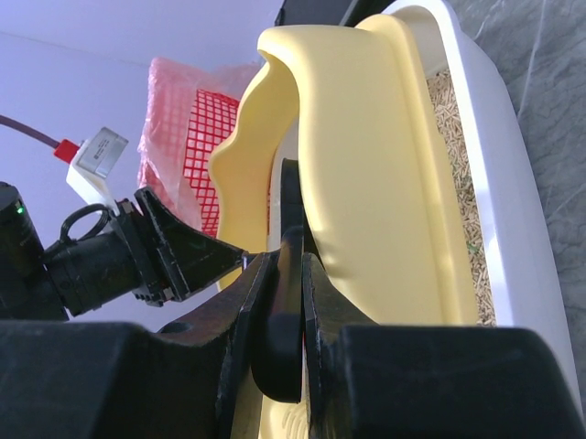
So how far is the spot at pixel (65, 156) from the spot at pixel (170, 282)? Measure in inches. That's roughly 5.1 in.
What distance separates the spot at pixel (499, 187) from the camera? Measure in inches. About 6.5 in from the camera.
Can you estimate how far the spot at pixel (26, 285) is from the spot at pixel (457, 292)? Measure in inches. Around 11.3 in, point to point.
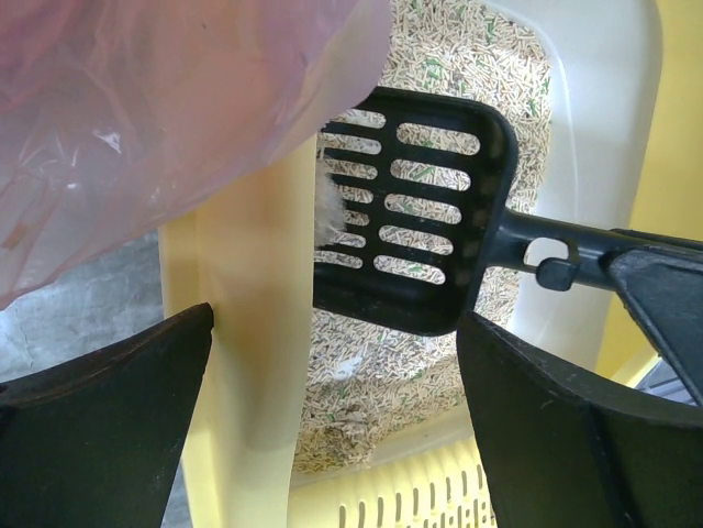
So how far is the spot at pixel (280, 451) from the spot at pixel (388, 384)? Measure in inches. That's roughly 7.0 in.
What distance separates the spot at pixel (425, 288) from the camera? Measure in inches. About 7.8 in from the camera.
Can you estimate how far the spot at pixel (124, 376) is from the spot at pixel (523, 387)? Measure in inches. Around 3.4 in, point to point.
